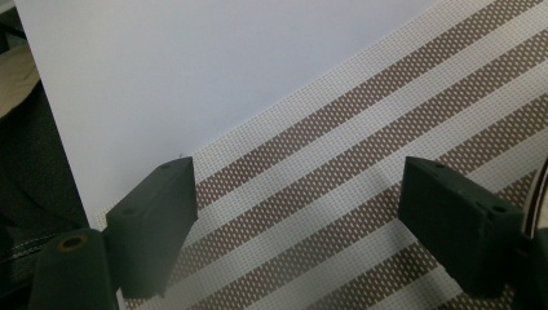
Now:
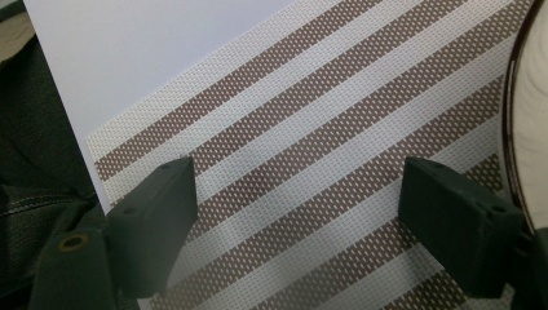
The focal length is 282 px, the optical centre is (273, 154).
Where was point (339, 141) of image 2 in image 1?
[350, 237]
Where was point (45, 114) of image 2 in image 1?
[51, 155]
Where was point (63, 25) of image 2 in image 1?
[73, 87]
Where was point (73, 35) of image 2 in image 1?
[81, 99]
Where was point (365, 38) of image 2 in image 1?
[379, 126]
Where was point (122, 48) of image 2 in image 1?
[131, 117]
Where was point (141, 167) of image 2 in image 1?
hidden
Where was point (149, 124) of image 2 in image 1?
hidden
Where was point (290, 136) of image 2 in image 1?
[301, 228]
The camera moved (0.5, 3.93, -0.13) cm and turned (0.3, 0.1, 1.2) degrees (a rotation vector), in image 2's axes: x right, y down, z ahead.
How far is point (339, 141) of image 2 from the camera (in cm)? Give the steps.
In image 1: (350, 237)
Lens distortion: small
With the camera's turn undone = (350, 237) rotated by (-0.3, -0.1, -1.2) degrees = (351, 237)
Shift in y = 237 - 141 = 96 px
Pixels from centre = 237 - 154 = 83 px
Depth = (focal length · move down - pixels from centre · move ahead) / shift = (282 · 3.93 - 83 · (-0.13)) / 96 = (1108.26 - (-10.79)) / 96 = 1119.05 / 96 = 11.7 cm
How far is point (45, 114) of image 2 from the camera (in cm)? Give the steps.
In image 1: (51, 155)
Lens distortion: small
With the camera's turn undone = (51, 155) rotated by (-0.3, -0.1, -1.2) degrees = (50, 161)
Shift in y = 161 - 114 = 47 px
Pixels from centre = 161 - 154 = 7 px
Depth = (focal length · move down - pixels from centre · move ahead) / shift = (282 · 3.93 - 7 · (-0.13)) / 47 = (1108.26 - (-0.91)) / 47 = 1109.17 / 47 = 23.6 cm
